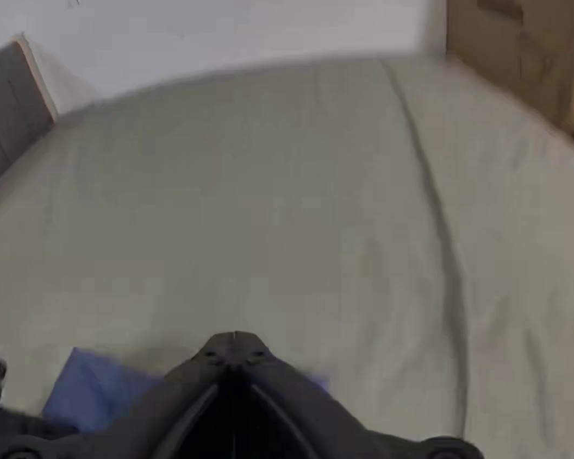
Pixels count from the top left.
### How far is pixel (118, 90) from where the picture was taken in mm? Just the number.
930

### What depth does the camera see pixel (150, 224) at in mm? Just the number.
402

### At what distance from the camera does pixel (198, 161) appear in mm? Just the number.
513

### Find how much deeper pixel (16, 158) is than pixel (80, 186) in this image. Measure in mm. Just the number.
201

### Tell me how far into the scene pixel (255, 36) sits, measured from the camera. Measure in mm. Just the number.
859

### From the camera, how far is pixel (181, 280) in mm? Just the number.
331

